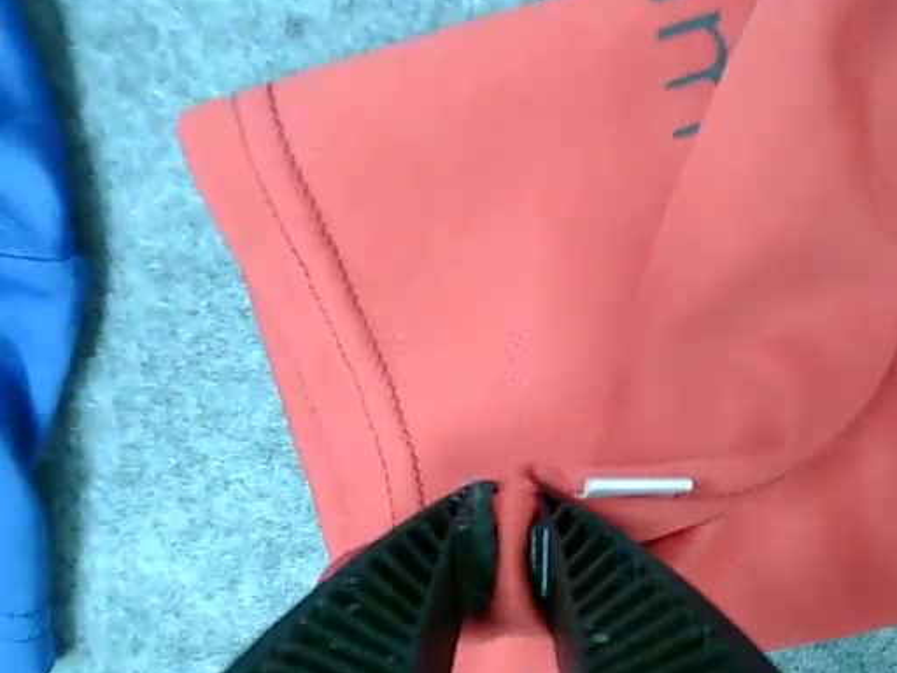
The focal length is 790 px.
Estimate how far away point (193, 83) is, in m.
0.150
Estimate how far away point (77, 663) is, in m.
0.186
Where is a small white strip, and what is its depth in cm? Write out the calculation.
Location: (636, 486)
Edge pixels: (584, 488), (692, 488)
Size in the image = 692 - 584 = 108 px
Physical size ≈ 2.0 cm
Depth = focal length × physical size / size in the image = 790 × 2.0 / 108 = 14.6 cm
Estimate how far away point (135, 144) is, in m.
0.153
